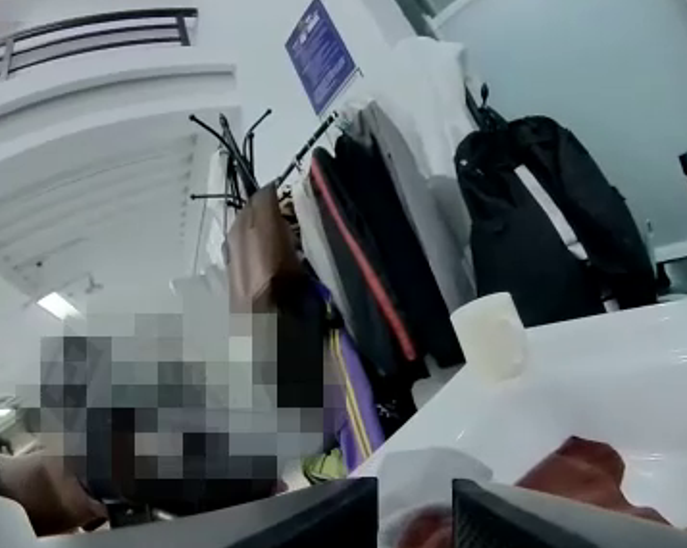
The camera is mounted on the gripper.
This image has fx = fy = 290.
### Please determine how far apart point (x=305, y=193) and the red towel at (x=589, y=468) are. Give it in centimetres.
90.4 centimetres

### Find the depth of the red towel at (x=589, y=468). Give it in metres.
0.187 metres

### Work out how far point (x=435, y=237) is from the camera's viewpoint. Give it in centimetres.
62.9 centimetres

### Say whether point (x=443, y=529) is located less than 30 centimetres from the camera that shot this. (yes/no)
yes

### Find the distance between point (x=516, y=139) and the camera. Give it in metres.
0.550 metres

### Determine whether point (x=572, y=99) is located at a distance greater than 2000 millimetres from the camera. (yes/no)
no

